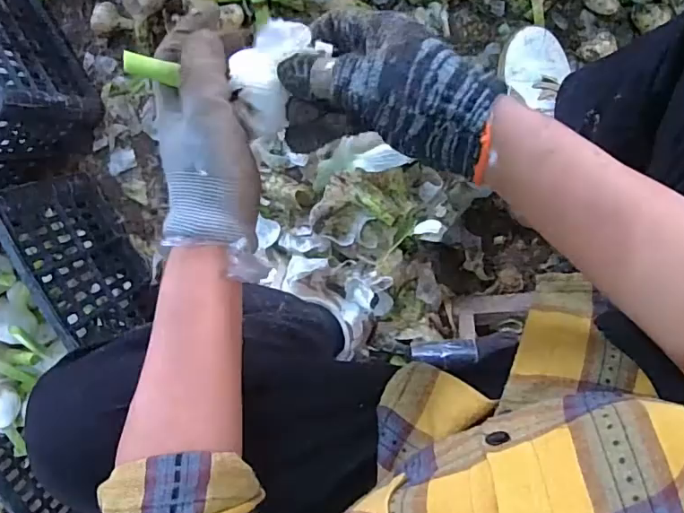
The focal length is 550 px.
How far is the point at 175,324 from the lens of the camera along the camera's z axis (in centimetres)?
29.4

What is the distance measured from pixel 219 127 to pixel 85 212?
48.1cm

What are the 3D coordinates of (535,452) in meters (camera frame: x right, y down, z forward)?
(0.093, 0.094, 0.243)

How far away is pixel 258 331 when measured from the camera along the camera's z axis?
52.5 centimetres

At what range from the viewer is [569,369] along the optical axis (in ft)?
1.077

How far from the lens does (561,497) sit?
214 millimetres

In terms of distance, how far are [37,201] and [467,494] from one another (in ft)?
1.924

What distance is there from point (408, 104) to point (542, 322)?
0.189 m

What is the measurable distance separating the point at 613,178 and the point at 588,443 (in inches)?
5.12

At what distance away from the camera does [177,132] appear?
0.941 ft

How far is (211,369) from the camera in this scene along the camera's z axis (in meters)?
0.300

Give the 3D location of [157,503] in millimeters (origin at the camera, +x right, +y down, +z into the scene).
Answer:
(-99, 132, 264)

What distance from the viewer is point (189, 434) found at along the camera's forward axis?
11.19 inches

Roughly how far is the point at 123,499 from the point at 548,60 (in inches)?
24.18

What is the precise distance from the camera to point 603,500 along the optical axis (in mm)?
198

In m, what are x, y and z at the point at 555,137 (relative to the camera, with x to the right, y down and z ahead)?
(0.108, -0.060, 0.259)

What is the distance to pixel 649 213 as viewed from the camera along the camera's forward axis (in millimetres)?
247
